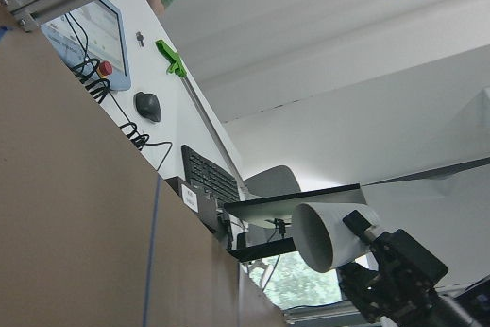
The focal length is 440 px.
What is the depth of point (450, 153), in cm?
264.8
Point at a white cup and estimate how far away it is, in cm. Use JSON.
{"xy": [327, 245], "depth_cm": 57.4}
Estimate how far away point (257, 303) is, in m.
1.196
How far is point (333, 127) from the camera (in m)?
2.501
